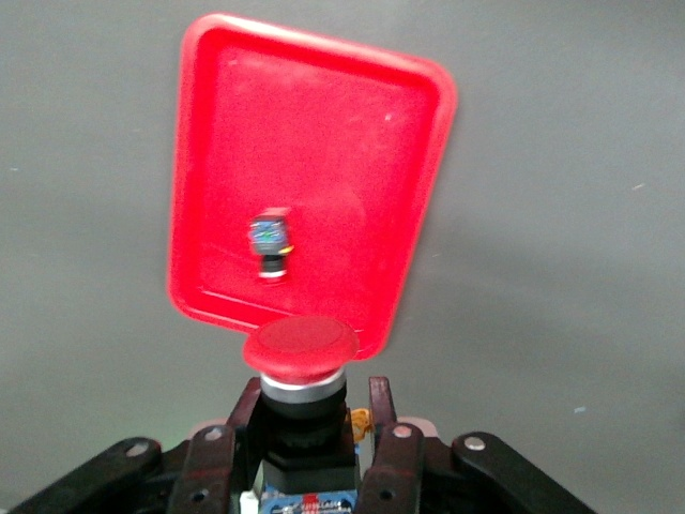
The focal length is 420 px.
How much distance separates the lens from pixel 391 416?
0.13 meters

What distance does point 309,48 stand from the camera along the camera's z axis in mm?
393

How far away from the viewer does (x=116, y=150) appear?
1.521 ft

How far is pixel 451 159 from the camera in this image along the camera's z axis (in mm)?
426

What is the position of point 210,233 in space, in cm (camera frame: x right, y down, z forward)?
(-15.9, -3.3, 48.8)

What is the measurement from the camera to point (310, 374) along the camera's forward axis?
0.421 feet

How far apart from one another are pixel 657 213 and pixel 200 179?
1.586ft

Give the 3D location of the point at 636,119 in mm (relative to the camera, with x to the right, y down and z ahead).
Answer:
(278, -136, 393)

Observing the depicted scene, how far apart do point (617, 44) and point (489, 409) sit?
420 mm

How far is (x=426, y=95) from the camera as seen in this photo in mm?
404

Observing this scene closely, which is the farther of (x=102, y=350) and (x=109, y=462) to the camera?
(x=102, y=350)

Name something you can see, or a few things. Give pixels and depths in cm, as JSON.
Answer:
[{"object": "tray", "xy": [213, 127], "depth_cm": 44.3}, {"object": "red-capped button", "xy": [300, 348], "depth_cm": 13.6}]

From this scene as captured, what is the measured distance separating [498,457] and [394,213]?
1.195 feet

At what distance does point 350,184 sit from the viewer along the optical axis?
0.45m

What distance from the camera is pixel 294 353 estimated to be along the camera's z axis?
0.435ft

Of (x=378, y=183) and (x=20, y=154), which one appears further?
(x=20, y=154)

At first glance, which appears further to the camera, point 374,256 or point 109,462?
point 374,256

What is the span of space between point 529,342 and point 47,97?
0.61m
